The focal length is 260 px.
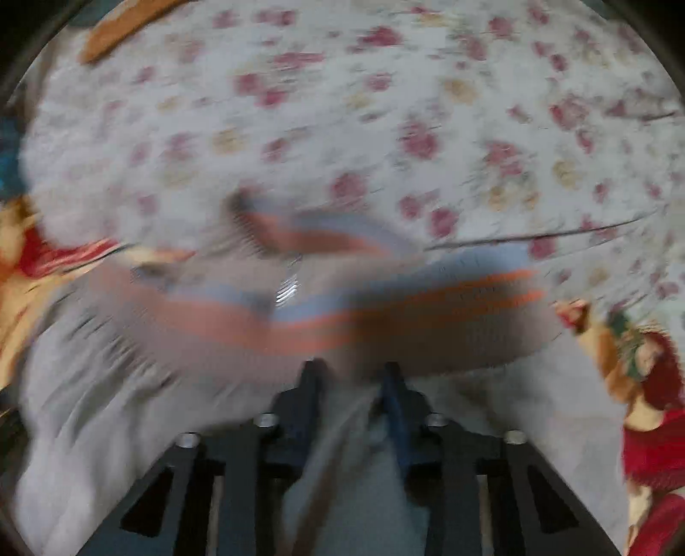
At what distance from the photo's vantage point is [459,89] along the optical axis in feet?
0.446

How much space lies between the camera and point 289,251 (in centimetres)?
17.2

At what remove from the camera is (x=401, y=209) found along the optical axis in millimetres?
173

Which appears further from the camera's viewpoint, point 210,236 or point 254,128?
point 210,236

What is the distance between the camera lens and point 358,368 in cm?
12.4

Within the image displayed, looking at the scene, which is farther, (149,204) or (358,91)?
(149,204)

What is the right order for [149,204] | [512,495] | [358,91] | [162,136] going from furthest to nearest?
[149,204] > [162,136] > [358,91] > [512,495]

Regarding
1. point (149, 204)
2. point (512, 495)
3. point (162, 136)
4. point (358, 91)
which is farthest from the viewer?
point (149, 204)

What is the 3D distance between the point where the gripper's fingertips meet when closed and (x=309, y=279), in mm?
61

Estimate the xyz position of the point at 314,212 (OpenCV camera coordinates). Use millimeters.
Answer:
(-20, -62, 172)

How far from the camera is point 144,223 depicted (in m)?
0.212

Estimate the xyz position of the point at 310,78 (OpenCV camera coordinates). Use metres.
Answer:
(-0.027, -0.174, 0.149)

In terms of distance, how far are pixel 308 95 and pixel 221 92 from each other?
8.4 centimetres

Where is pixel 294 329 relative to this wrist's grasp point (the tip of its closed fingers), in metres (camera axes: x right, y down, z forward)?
(-0.028, -0.022, 0.012)

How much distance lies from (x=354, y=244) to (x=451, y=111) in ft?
0.411

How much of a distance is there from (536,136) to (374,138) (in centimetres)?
13.2

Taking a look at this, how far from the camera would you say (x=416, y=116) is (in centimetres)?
14.8

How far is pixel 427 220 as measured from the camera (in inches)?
6.79

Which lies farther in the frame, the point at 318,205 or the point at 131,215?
the point at 131,215

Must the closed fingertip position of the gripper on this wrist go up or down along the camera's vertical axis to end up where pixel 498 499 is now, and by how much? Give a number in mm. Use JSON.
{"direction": "down", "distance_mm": 20}

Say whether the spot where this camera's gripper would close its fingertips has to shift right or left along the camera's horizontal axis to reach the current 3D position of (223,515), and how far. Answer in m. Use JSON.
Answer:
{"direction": "left", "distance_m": 0.029}

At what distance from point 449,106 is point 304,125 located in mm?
108

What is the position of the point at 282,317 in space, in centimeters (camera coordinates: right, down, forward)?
(-3.5, 0.8, 14.6)

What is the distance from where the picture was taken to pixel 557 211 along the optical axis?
148 mm

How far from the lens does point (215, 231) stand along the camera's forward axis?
8.04 inches

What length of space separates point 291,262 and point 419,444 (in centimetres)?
13.1

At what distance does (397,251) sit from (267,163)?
0.382 feet
